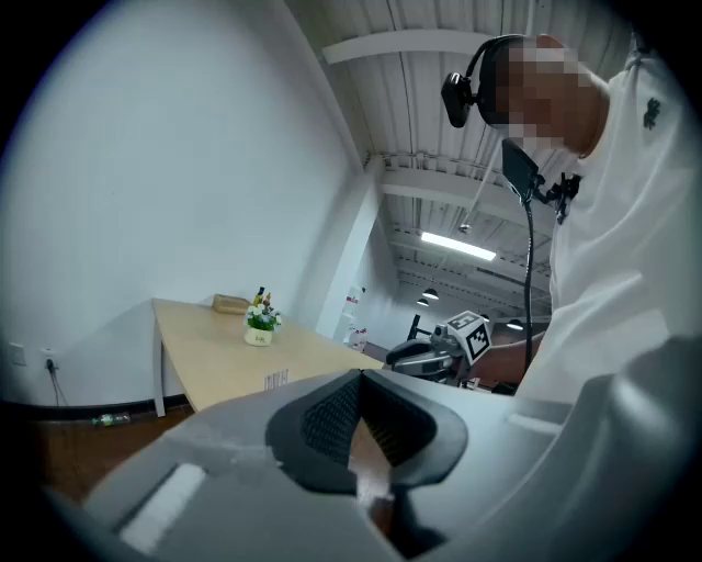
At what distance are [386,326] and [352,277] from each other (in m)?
3.399

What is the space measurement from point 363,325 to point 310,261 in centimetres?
282.0

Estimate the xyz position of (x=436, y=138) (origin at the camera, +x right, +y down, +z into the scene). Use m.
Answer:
(0.880, -1.533, 1.328)

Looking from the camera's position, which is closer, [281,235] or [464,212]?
[281,235]

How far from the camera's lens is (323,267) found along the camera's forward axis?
174.1 cm

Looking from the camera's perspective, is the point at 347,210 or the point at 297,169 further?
the point at 347,210

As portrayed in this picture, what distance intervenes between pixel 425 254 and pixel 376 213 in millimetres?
2482

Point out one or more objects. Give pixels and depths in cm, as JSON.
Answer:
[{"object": "card stand", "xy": [276, 380], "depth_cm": 32.5}]

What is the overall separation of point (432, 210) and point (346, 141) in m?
1.803

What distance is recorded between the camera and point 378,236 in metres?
3.289

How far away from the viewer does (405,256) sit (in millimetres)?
4659

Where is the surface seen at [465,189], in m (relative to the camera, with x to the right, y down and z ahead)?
(1.324, -1.103, 1.587)

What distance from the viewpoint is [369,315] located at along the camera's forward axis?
4213mm

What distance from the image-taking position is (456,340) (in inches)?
11.01

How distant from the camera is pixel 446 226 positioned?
2.742m

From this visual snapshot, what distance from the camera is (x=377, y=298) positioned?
4.467m

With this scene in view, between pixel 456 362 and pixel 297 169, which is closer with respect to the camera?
pixel 456 362

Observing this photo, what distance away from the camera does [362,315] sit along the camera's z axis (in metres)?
3.800
